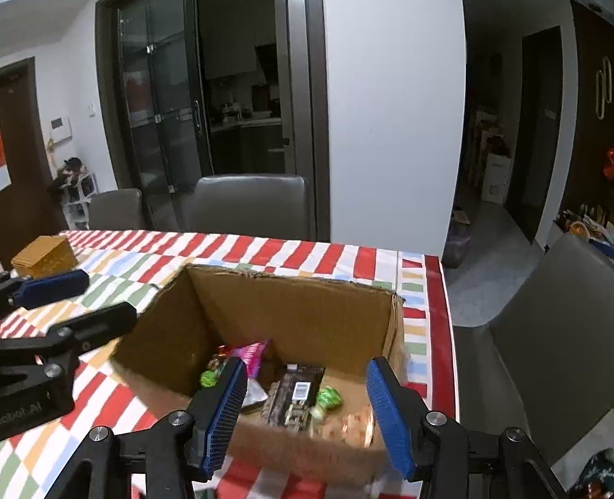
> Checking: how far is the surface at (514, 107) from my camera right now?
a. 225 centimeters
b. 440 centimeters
a
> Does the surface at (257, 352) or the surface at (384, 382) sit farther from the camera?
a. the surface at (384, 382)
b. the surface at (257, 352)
b
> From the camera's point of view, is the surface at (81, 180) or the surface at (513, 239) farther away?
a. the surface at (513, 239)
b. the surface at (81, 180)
a
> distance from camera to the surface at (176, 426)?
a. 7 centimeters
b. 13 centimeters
a
